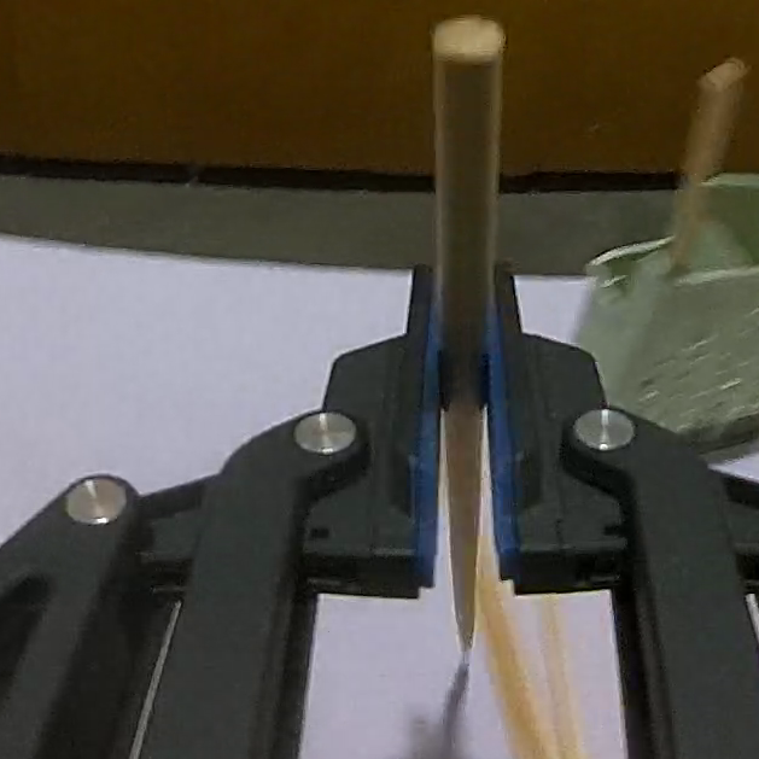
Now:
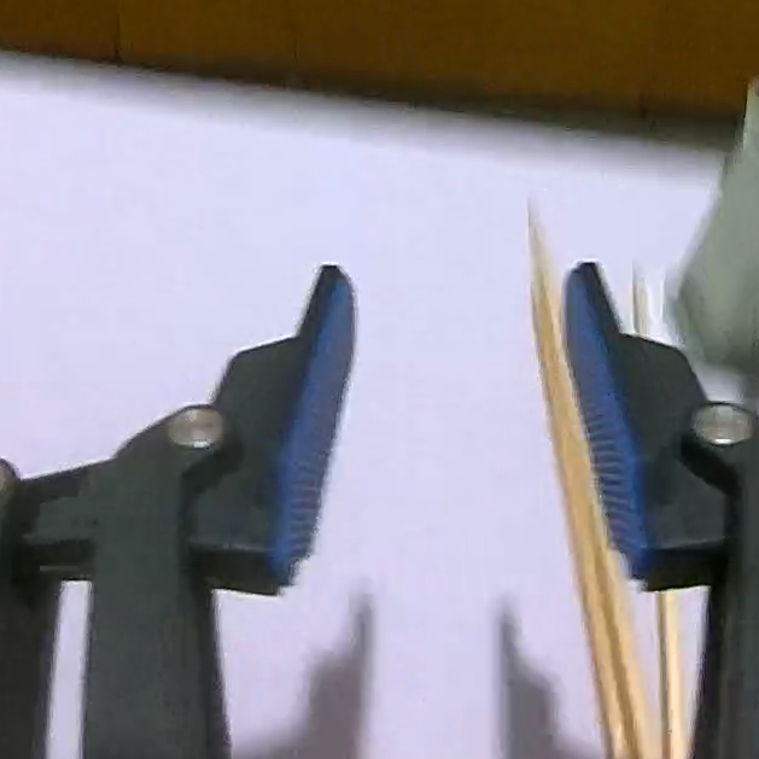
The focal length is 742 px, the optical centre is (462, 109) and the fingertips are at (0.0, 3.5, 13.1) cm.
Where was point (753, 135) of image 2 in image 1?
[602, 289]
